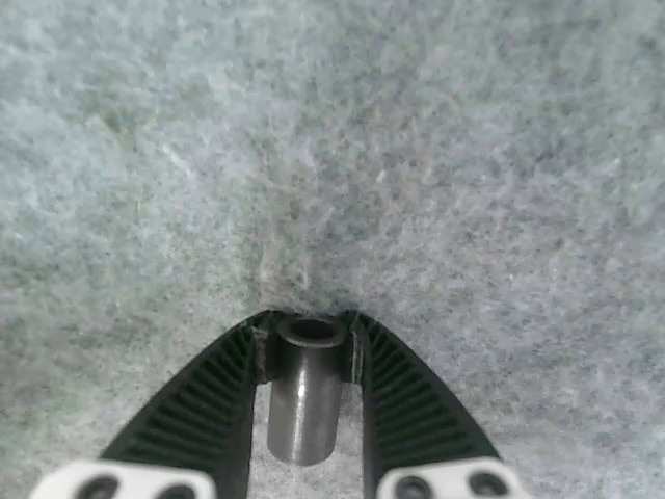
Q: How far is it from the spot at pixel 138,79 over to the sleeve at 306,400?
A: 8.3 centimeters
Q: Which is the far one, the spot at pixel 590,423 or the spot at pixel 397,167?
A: the spot at pixel 590,423
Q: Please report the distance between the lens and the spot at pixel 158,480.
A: 7.2 centimeters
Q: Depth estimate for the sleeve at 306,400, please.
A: 11.0 centimeters
